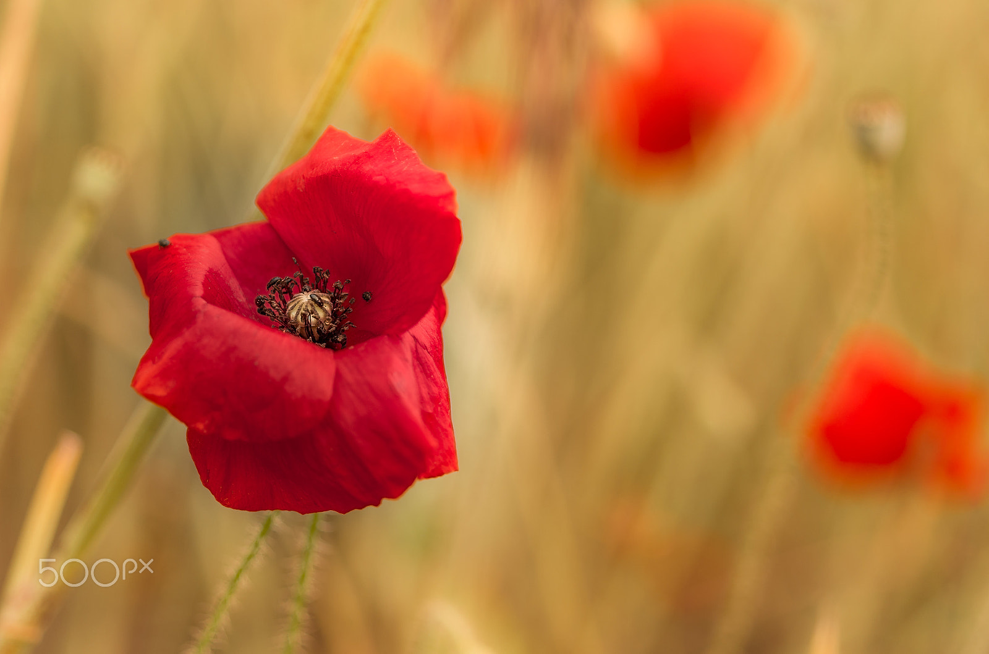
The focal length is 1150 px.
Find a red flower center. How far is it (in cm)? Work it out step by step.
Pixel: (309, 307)
Edges: (258, 296), (353, 323)
Size in pixels = √((353 − 258)² + (323 − 296)²) = 99 px
Physical size ≈ 1.7 cm
Depth = focal length × physical size / size in pixels = 1150 × 1.7 / 99 = 19.7 cm
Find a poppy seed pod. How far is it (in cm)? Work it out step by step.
Pixel: (878, 128)
Edges: (870, 96), (886, 162)
Size in pixels = √((886 − 870)² + (162 − 96)²) = 68 px
Physical size ≈ 1.5 cm
Depth = focal length × physical size / size in pixels = 1150 × 1.5 / 68 = 25.4 cm
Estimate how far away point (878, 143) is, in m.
0.249
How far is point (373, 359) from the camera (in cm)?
17.1
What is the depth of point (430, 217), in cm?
17.5
